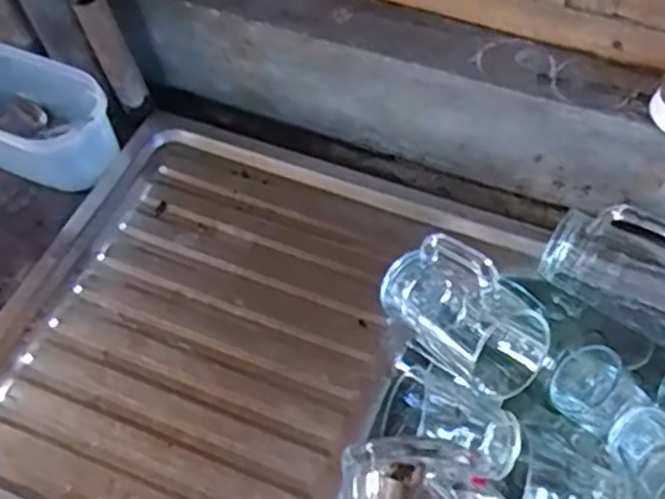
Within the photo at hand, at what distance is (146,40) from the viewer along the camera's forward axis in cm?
78.3

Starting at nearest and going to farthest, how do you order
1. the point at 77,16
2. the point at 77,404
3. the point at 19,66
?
the point at 77,404
the point at 77,16
the point at 19,66

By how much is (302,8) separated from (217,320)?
298 mm

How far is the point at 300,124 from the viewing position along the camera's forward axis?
77.3cm

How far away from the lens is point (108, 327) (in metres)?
0.674

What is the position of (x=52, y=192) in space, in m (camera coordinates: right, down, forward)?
(-0.278, -0.057, 0.768)

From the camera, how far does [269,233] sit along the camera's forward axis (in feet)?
2.397

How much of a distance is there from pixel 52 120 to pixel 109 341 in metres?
0.266

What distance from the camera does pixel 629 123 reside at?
60.4 cm

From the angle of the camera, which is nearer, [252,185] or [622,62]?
[622,62]

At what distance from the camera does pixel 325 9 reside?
704mm

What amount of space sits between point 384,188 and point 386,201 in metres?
0.016

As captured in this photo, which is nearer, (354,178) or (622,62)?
(622,62)

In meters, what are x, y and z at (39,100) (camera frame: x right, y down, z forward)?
(-0.313, -0.159, 0.829)

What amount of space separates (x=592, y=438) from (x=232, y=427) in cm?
28.3

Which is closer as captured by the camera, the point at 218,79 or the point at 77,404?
the point at 77,404

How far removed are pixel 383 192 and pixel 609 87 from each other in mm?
231

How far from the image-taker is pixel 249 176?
0.764 metres

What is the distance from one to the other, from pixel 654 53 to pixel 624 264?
0.594 feet

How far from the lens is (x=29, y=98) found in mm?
826

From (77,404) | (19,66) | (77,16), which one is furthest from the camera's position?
(19,66)

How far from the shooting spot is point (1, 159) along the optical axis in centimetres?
80.1

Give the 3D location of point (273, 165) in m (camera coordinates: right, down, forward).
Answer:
(-0.060, -0.085, 0.768)
